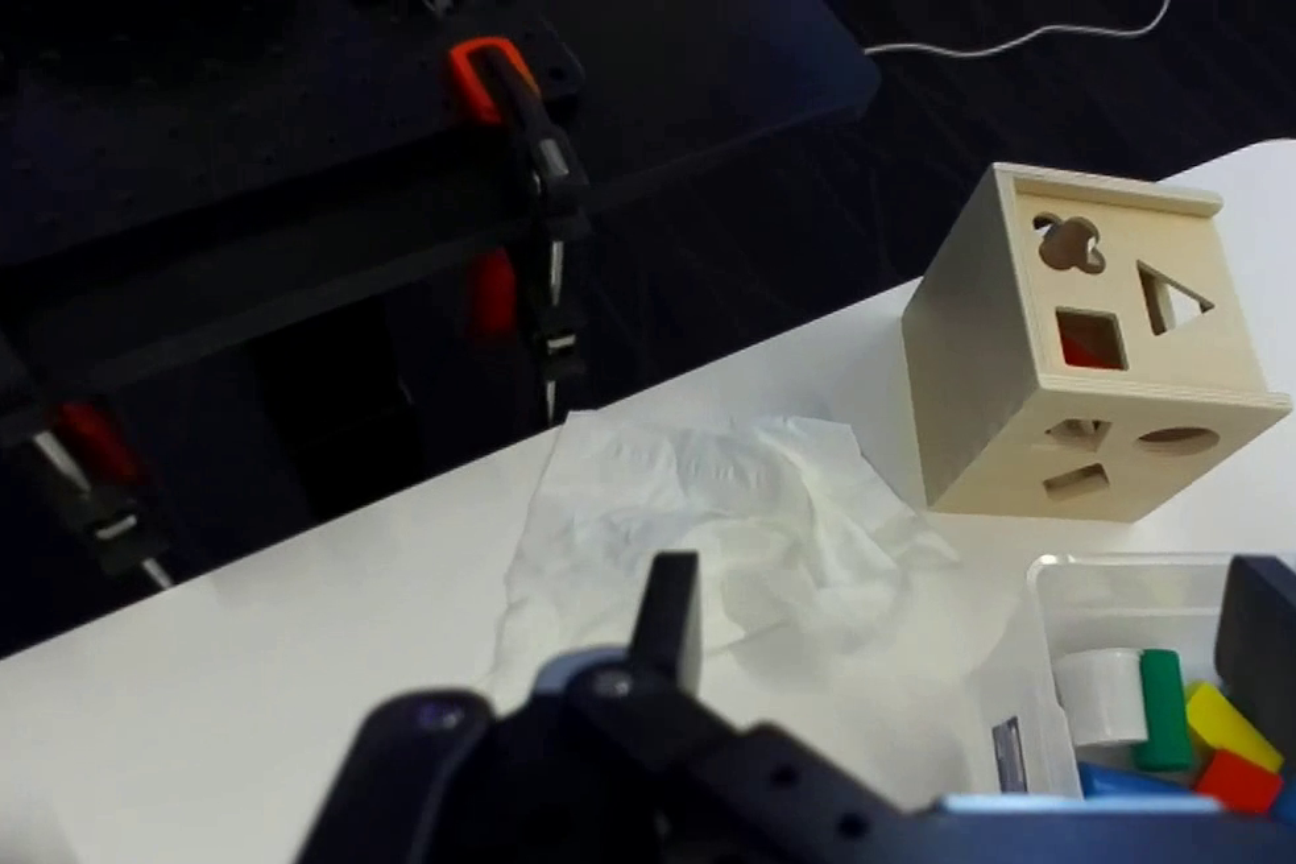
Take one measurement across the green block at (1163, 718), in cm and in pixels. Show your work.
Real size ~ 6.4 cm
Edge pixels: (1163, 650), (1163, 771)
Size in pixels = 771 - 650 = 121 px
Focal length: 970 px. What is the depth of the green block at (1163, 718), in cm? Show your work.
Depth = focal length * real size / size in pixels = 970 * 6.4 / 121 = 51.3 cm
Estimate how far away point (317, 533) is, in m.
0.48
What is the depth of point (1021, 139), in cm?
199.1
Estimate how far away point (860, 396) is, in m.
0.60
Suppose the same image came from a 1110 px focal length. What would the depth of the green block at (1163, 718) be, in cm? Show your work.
Depth = focal length * real size / size in pixels = 1110 * 6.4 / 121 = 58.7 cm
